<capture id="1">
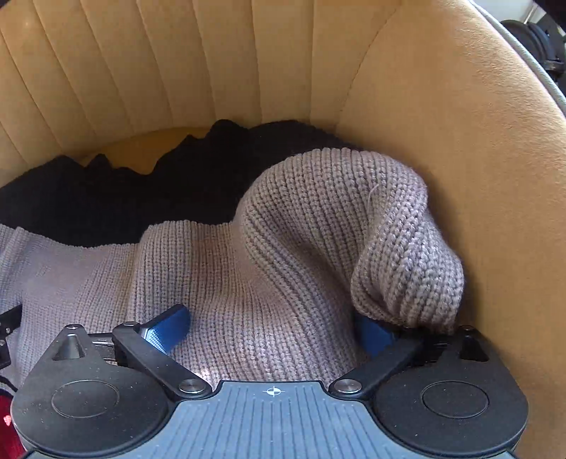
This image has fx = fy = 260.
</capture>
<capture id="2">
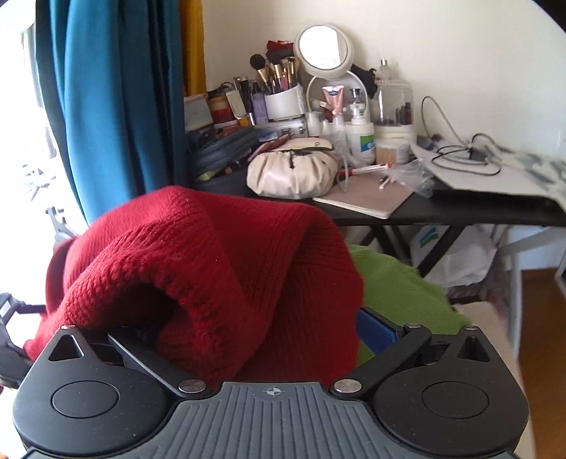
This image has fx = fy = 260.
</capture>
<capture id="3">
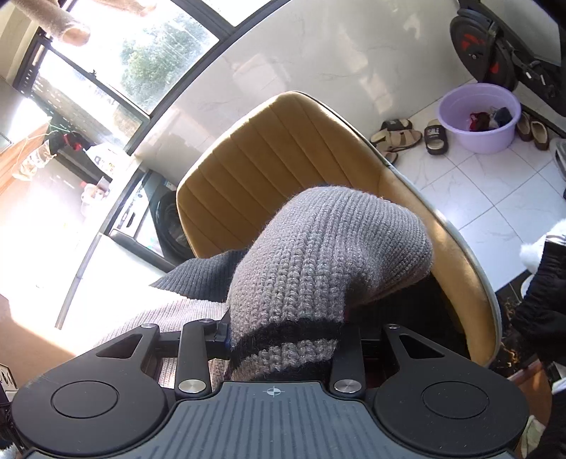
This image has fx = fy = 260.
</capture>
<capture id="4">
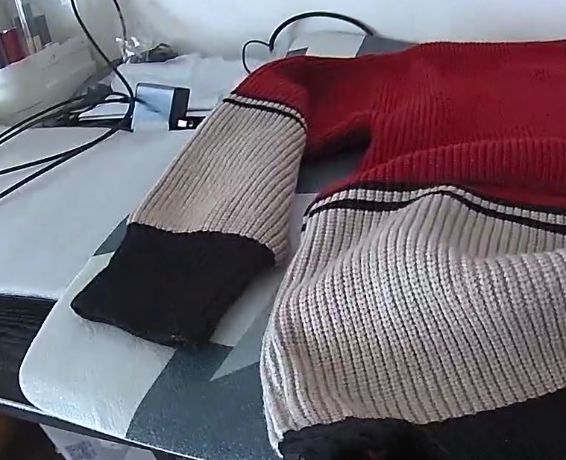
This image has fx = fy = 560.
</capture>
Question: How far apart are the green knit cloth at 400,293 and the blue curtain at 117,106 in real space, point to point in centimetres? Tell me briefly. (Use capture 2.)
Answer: Straight line: 52.0 cm.

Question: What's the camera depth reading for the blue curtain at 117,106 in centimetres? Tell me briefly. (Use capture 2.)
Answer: The blue curtain at 117,106 sits about 36.3 cm away.

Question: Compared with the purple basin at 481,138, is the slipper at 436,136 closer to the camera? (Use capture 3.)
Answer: no

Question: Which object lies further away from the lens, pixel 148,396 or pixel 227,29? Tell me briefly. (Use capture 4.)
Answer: That's pixel 227,29.

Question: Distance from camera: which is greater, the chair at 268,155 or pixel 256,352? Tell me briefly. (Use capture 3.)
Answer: The more distant is the chair at 268,155.

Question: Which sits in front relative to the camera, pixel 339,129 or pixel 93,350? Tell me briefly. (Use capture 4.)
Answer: It's pixel 93,350.

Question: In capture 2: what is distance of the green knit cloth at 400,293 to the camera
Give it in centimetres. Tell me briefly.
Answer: 24.1 cm or so.

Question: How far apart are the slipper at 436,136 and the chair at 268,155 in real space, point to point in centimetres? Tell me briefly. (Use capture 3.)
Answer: Somewhere around 106.7 cm.

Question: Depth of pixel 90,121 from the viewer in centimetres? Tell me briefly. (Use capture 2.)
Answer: About 34.9 cm.

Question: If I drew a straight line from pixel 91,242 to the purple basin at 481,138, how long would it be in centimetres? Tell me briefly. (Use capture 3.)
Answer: 175.6 cm or so.

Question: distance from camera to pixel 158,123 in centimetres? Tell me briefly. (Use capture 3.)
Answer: I'd estimate 138.2 cm.

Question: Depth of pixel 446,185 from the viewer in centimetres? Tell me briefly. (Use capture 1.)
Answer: Roughly 9.5 cm.

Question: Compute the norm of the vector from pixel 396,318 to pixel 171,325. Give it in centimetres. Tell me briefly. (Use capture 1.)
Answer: Somewhere around 8.7 cm.

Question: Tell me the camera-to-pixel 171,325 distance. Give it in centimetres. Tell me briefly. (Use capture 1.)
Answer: Maybe 10.0 cm.

